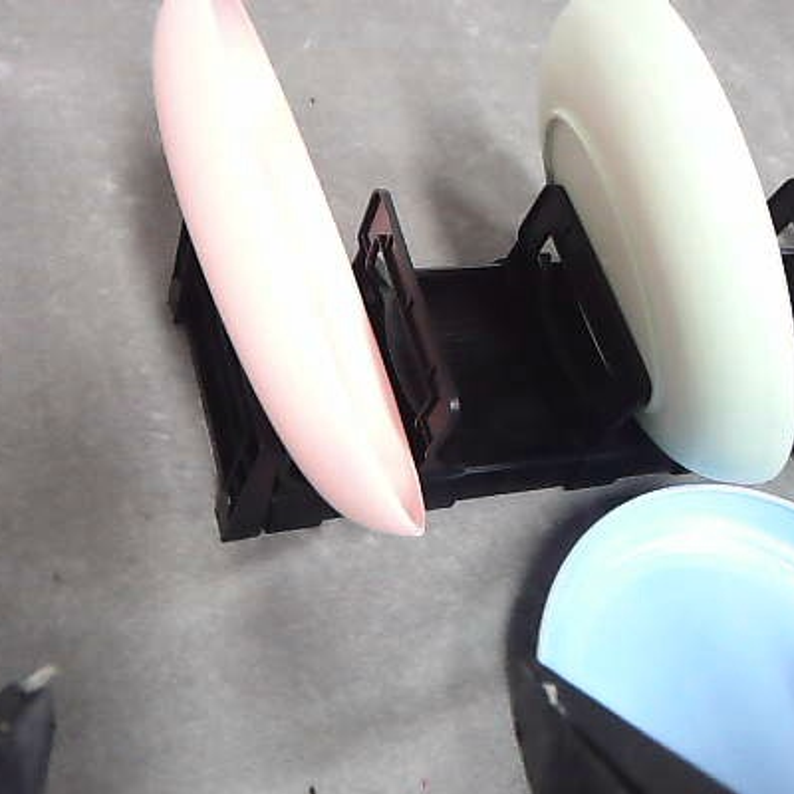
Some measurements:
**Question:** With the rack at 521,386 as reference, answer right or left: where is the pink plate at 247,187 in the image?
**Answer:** Left

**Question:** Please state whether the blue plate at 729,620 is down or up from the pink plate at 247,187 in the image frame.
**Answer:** Down

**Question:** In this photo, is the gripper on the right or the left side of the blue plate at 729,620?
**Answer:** Left

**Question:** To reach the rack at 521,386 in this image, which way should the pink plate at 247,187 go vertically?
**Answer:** Down

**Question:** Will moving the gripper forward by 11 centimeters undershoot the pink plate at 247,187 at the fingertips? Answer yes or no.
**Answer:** Yes

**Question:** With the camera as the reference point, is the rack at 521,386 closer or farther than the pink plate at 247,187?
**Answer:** Farther

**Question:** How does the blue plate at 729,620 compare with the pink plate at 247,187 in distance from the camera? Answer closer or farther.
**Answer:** Farther

